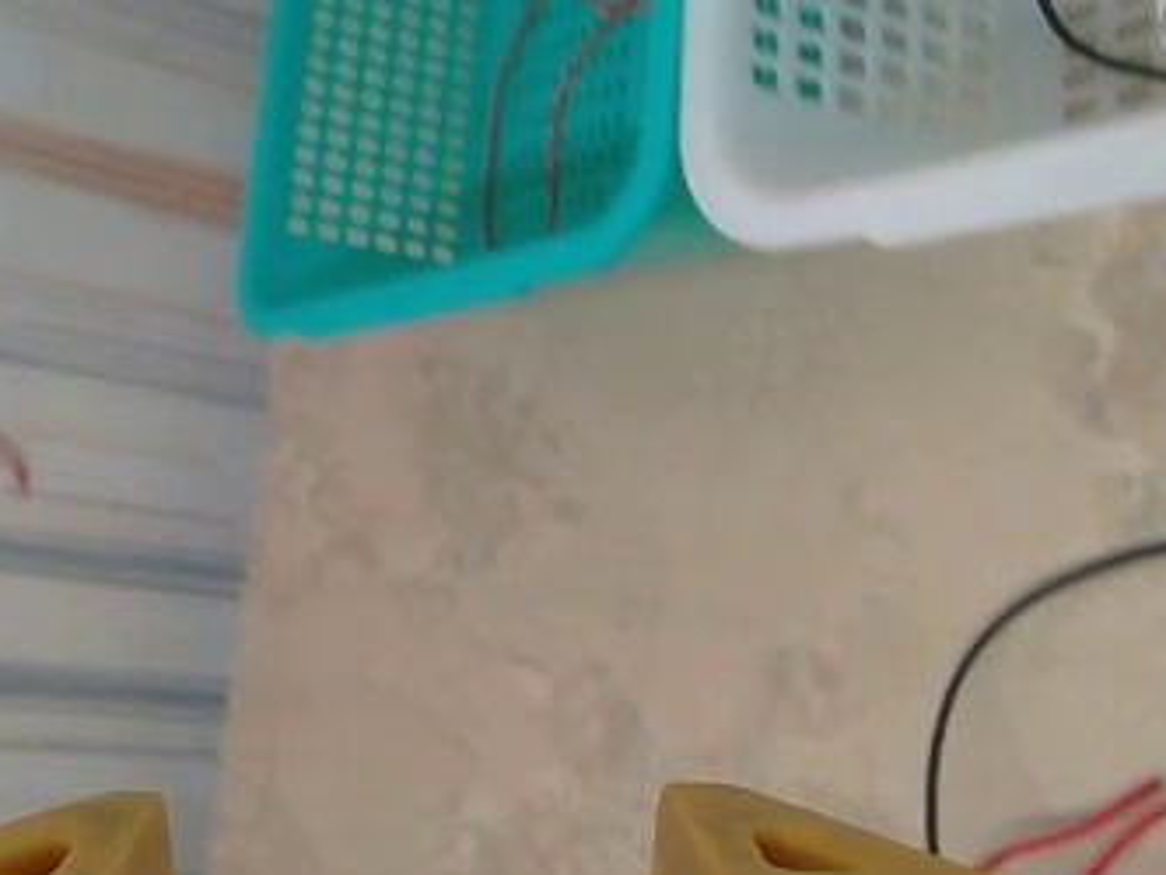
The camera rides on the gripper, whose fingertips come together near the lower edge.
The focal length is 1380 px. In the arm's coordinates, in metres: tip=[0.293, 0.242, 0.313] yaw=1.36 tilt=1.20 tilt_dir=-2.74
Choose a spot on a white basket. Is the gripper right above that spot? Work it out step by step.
White basket: pixel (884, 92)
Going straight down, the gripper lands: right of the image
Error right in the image ≈ -0.116 m
Error up in the image ≈ 0.211 m
Image right, in the arm's axes = (cos(yaw), sin(yaw)) = (cos(1.36), sin(1.36)) = (0.209, 0.978)
Image up, in the arm's axes = (-sin(yaw), cos(yaw)) = (-0.978, 0.209)
Move = error right * image right + error up * image up = -0.116 * (0.209, 0.978) + 0.211 * (-0.978, 0.209) = (-0.231, -0.069) m
Goal = tip + move = (0.293, 0.242) + (-0.231, -0.069) = (0.062, 0.173) m
Distance to move = sqrt((-0.231)^2 + (-0.069)^2) = 0.241 m
Lined up (within 0.02 m)? 0.241 >= 0.02, so no
